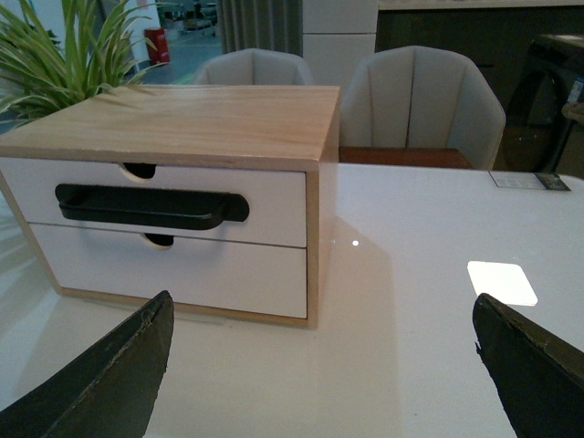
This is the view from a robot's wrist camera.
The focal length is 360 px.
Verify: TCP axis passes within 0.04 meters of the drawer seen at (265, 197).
Nope
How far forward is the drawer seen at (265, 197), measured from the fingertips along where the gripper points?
Around 0.22 meters
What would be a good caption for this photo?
A wooden cabinet with white drawers on a white table, seen between two dark gripper fingers.
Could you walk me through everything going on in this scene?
A small wooden cabinet with white drawer fronts and a black bar across them sits on a white table, with a small pale square lying on the tabletop to its right. Two light-coloured padded chairs stand behind the table, and a leafy green plant is at the upper left. Dark, ridged gripper fingers reach in from the two lower corners.
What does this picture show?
It shows a gripper's view of a white table holding a small wood-topped drawer unit, with upholstered chairs and a plant behind it.
